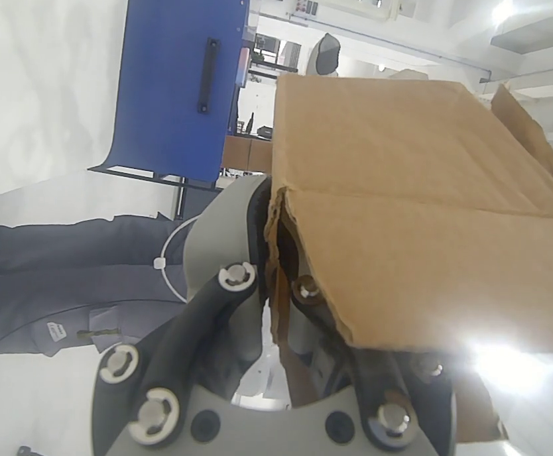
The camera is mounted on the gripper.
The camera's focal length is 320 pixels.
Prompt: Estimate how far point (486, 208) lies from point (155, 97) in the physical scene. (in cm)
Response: Roughly 61.9 centimetres in a straight line.

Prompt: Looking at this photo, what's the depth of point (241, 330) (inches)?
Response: Its depth is about 3.6 inches.

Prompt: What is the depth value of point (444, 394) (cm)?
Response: Maybe 7.0 centimetres.

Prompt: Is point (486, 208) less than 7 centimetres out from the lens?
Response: No.

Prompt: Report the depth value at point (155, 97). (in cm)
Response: Point (155, 97) sits about 58.5 centimetres away.

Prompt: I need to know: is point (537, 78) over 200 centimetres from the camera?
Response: Yes.

